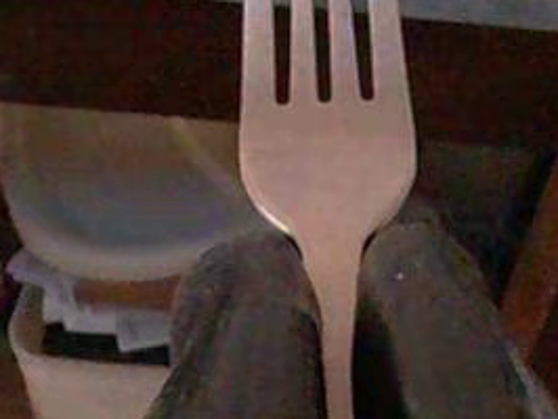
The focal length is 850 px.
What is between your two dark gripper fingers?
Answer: A fork
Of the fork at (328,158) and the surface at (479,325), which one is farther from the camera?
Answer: the fork at (328,158)
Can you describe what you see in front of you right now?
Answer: A pale metal fork with four tines is held up close between two dark gripper fingers. Behind it is a dark brown surface or edge, with a large pale rounded object on the left. Below that, at the lower left, is a light-coloured container with something whitish, like paper or a liner, at its rim.
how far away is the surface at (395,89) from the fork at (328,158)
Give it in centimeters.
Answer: 1.7 centimeters
